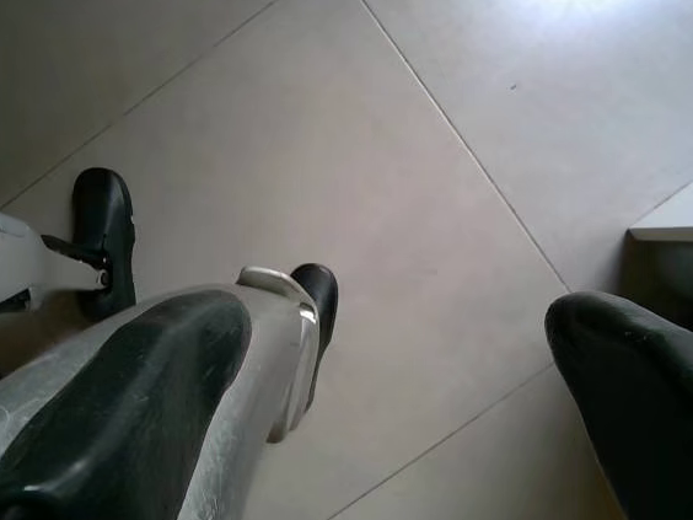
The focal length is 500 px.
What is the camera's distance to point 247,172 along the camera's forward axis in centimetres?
63.7

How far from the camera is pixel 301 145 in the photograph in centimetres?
63.4

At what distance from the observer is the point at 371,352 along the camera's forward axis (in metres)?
0.644

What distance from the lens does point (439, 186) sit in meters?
0.630

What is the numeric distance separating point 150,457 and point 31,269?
42.3 cm

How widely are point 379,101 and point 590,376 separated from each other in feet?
1.919

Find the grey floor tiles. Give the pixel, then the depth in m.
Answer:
(433, 153), 0.629 m

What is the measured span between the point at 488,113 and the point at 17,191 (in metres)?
0.622

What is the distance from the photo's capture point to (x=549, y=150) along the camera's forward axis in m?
0.625

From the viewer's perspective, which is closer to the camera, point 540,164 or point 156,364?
point 156,364

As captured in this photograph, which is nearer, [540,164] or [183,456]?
[183,456]

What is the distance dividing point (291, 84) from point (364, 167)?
14.1 centimetres

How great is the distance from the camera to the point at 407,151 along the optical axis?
63.0 centimetres

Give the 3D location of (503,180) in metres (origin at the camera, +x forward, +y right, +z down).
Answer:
(0.629, 0.201, -0.103)

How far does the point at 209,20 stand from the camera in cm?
62.7

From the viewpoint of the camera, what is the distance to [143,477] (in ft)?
0.205

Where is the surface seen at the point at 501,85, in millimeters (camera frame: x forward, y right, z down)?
(622, 198, -222)
